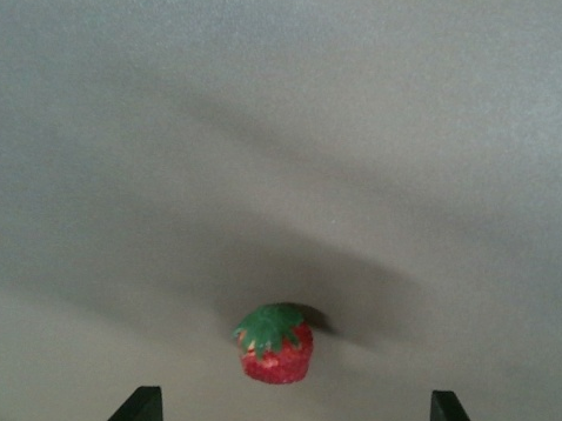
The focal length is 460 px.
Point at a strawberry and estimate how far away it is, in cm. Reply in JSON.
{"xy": [273, 335], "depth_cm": 18.1}
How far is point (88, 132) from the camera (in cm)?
17.8
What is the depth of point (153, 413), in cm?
14.4
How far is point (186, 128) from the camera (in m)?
0.17
